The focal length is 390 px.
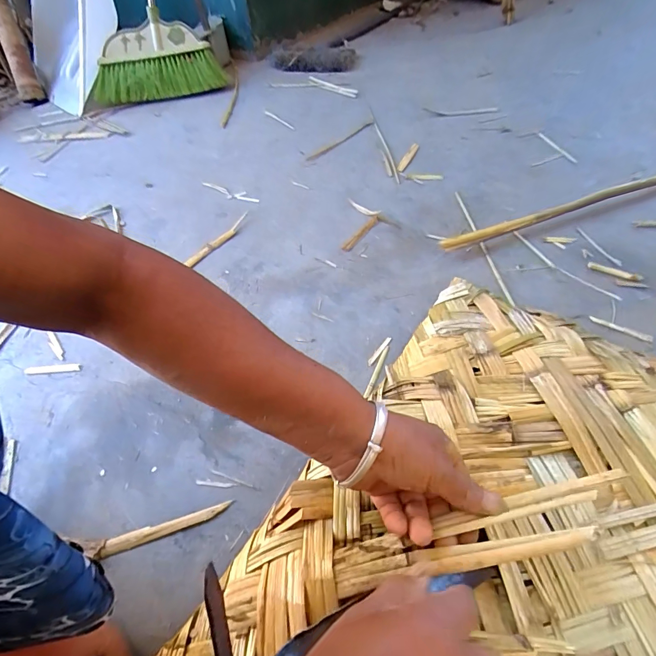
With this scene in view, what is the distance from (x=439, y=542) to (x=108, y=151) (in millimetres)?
1092

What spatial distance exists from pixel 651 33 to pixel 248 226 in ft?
3.90

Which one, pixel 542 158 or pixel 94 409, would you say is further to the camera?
pixel 542 158

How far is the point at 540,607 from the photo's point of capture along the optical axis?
0.31 m

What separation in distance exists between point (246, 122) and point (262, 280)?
568mm

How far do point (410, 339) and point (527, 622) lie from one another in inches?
11.04

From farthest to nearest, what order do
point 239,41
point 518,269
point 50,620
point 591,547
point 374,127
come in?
point 239,41 > point 374,127 > point 518,269 > point 591,547 > point 50,620

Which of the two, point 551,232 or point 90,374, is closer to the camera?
point 90,374

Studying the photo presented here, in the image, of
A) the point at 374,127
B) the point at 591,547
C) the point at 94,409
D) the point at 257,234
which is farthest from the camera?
the point at 374,127

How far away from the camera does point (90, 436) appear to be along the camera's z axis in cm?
44.0

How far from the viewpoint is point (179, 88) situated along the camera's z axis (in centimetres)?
106.5

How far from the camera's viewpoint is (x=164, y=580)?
0.35 metres

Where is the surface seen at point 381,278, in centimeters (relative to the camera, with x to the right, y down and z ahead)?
(7.8, -7.2, 56.4)

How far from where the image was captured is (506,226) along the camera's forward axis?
57.6cm

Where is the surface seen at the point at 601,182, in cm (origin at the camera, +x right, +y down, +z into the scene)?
(49.7, -26.4, 70.7)

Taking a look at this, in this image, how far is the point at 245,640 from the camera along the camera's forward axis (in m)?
0.28

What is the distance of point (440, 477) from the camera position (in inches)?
10.75

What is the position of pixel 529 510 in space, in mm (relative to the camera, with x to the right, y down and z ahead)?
(145, 132, 280)

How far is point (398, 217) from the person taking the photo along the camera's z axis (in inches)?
25.53

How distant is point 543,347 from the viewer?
17.10 inches

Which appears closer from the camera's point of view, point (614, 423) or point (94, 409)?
point (614, 423)

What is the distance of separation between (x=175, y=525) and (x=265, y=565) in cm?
10.9

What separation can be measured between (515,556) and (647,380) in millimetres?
267
